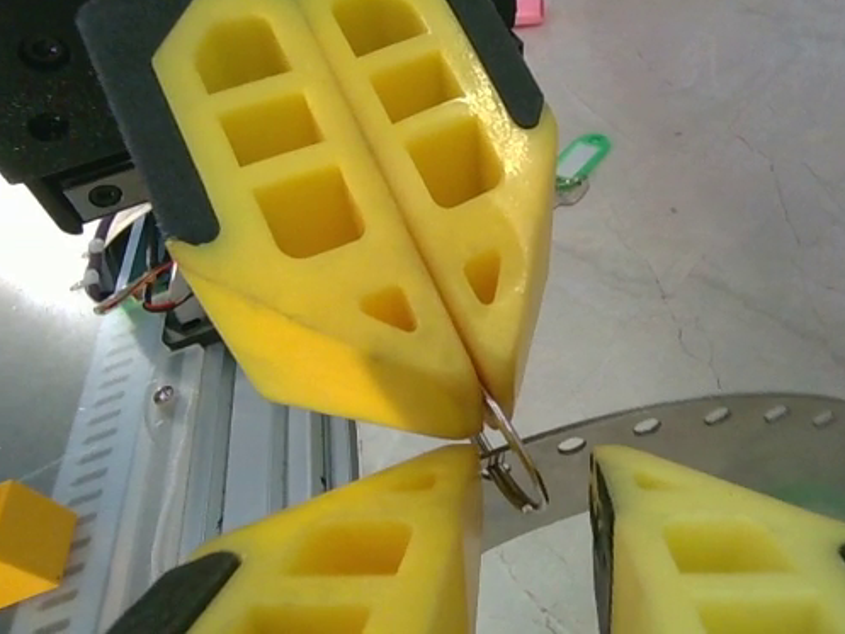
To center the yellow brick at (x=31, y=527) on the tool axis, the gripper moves 0.203 m left and 0.157 m down.
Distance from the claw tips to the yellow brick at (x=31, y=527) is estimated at 0.283 m.
